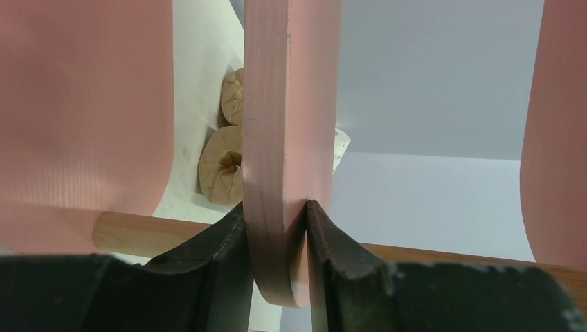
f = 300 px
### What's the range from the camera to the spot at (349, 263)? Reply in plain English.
The estimated depth of the spot at (349, 263) from the camera is 72 mm.

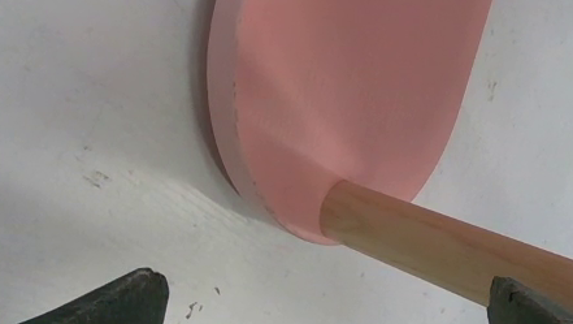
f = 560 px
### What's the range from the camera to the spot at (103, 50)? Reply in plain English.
The estimated depth of the spot at (103, 50) from the camera is 212 mm.

